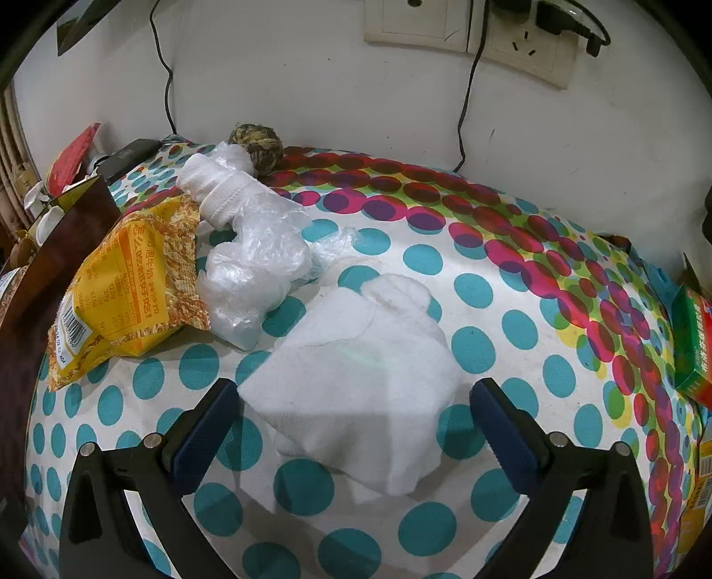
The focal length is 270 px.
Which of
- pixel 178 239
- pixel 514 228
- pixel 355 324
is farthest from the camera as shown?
pixel 514 228

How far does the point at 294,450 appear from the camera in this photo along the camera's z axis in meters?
0.098

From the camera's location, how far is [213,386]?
9.6 centimetres

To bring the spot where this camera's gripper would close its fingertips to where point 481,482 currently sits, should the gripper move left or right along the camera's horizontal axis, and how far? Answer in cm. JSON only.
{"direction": "right", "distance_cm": 5.2}

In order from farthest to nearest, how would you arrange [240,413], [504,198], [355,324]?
[504,198], [240,413], [355,324]

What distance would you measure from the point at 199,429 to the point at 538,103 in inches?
11.35

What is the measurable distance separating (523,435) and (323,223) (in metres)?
0.163

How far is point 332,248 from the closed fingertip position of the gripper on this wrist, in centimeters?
7.9

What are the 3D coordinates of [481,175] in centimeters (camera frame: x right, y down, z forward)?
(11.8, -11.8, 21.5)

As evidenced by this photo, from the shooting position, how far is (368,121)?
21.8 cm

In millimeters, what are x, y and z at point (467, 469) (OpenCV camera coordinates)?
(47, 69, 91)

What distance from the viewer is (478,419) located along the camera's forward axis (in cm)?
9.6

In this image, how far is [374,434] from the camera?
68 mm

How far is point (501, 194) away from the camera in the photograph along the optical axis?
0.207 metres

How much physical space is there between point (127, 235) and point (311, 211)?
0.408 feet

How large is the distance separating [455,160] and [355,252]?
5.83 inches

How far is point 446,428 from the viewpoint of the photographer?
10.2 cm

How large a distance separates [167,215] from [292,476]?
15.4 cm

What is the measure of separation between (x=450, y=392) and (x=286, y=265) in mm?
85

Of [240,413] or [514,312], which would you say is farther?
[514,312]

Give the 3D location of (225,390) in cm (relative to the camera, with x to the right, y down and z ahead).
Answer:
(-5.1, 3.5, 9.6)

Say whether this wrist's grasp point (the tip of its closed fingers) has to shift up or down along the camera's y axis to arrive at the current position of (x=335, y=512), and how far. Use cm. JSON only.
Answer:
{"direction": "down", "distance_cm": 4.4}

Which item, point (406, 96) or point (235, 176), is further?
point (406, 96)

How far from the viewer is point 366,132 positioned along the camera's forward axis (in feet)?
0.746

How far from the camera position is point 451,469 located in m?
0.092

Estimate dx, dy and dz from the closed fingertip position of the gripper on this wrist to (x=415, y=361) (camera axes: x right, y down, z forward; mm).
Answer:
(16, -20, -55)

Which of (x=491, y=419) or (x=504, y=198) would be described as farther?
(x=504, y=198)
